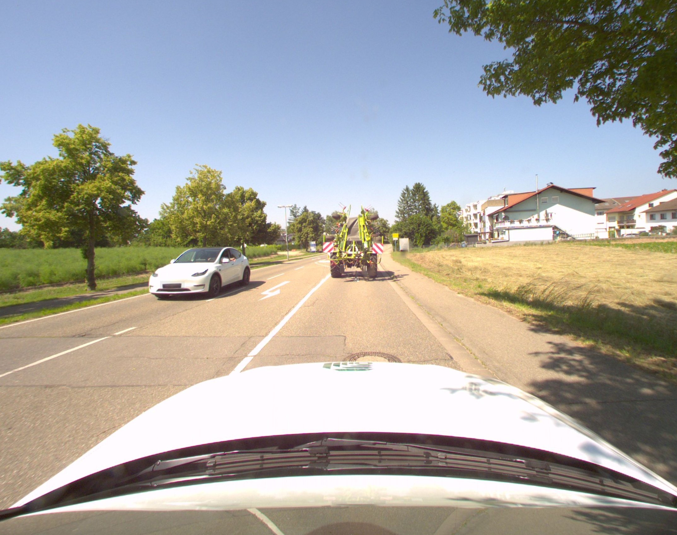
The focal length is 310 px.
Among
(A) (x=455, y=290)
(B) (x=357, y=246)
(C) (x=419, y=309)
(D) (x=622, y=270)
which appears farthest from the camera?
(D) (x=622, y=270)

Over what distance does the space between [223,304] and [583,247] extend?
41852mm

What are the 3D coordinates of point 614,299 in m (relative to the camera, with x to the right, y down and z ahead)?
(10.93, 1.23, 12.04)

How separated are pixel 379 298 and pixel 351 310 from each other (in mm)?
1899

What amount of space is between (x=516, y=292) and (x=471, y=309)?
3.46 metres

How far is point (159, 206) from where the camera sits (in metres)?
23.1

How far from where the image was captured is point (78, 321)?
7039mm

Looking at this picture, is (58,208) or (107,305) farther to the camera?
(58,208)

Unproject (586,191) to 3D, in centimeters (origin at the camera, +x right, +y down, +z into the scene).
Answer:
(3913, -1187, 4691)

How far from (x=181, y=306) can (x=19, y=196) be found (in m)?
13.1

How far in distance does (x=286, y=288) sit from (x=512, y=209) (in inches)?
2001

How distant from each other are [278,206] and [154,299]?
86.1ft

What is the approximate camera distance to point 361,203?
13313 millimetres

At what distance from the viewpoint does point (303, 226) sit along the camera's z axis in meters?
72.4

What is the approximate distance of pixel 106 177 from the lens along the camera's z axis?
1513 cm

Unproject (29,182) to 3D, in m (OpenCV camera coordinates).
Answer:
(-14.35, -3.94, 14.23)

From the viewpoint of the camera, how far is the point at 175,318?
695 centimetres

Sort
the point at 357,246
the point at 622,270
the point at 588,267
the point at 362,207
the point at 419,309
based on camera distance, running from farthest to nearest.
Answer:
the point at 588,267
the point at 622,270
the point at 357,246
the point at 362,207
the point at 419,309

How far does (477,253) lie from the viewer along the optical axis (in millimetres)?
35630

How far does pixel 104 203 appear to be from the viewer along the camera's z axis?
14.4 metres

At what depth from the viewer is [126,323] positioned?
6789 millimetres

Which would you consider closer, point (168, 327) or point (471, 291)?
point (168, 327)

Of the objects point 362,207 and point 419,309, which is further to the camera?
point 362,207
